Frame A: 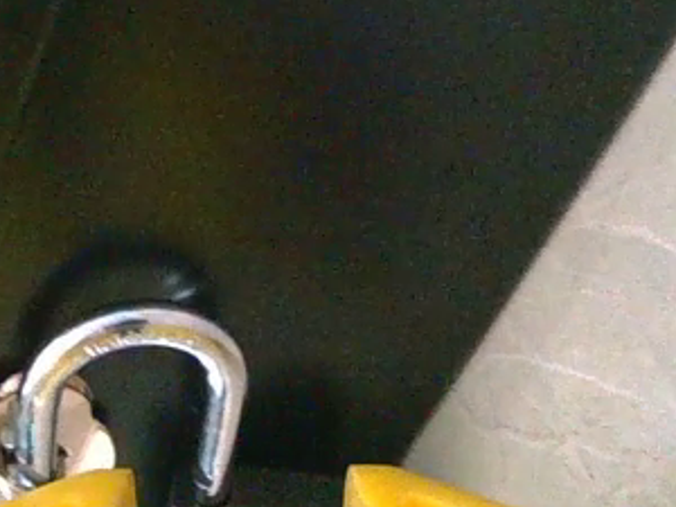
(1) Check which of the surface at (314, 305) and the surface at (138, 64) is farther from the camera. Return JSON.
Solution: {"result": "surface at (314, 305)"}
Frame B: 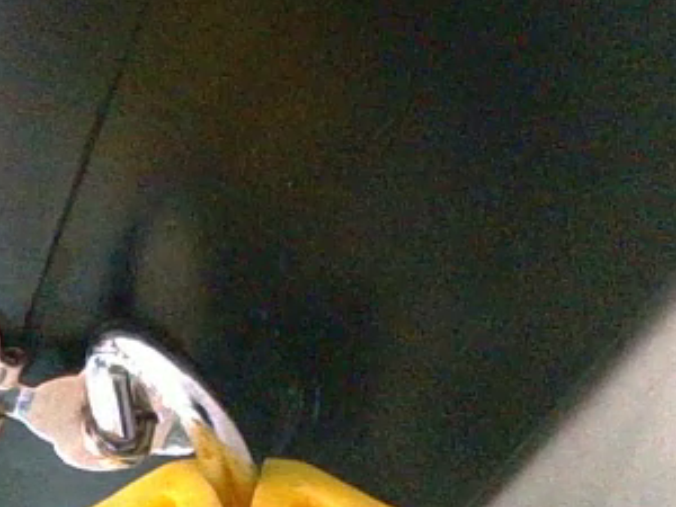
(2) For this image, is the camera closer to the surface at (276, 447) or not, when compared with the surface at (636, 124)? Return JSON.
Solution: {"result": false}
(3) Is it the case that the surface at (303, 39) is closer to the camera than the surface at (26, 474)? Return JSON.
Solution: {"result": true}
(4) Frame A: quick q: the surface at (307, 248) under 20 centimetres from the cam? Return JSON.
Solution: {"result": true}
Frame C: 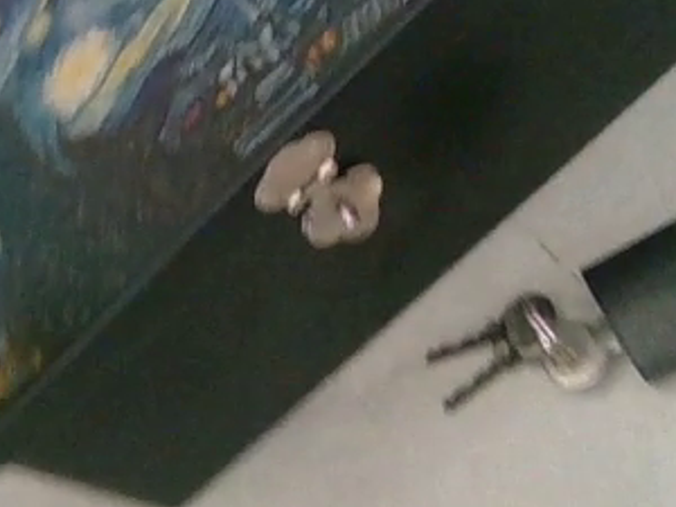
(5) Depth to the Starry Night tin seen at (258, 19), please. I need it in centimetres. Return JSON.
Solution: {"result_cm": 22}
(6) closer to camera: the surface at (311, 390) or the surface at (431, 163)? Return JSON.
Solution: {"result": "surface at (431, 163)"}
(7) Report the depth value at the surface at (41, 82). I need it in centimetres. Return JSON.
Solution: {"result_cm": 27}
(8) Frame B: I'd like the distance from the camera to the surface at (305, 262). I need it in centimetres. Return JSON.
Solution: {"result_cm": 10}
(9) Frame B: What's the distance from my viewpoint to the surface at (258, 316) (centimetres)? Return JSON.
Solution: {"result_cm": 11}
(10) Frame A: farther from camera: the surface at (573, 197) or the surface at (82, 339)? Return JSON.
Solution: {"result": "surface at (573, 197)"}
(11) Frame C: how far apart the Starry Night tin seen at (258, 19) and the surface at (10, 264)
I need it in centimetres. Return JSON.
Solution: {"result_cm": 10}
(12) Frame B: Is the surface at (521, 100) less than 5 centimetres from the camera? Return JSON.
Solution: {"result": false}
